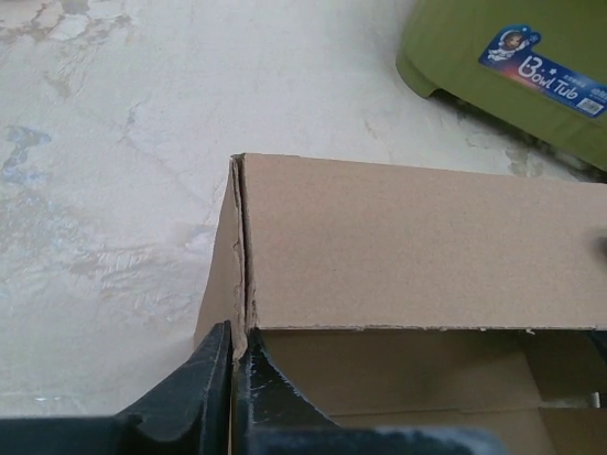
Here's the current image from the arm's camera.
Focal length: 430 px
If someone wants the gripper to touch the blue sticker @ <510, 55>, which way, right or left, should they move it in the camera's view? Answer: Right.
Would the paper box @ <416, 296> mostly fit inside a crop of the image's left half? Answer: No.
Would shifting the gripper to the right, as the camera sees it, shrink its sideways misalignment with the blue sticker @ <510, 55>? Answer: Yes.
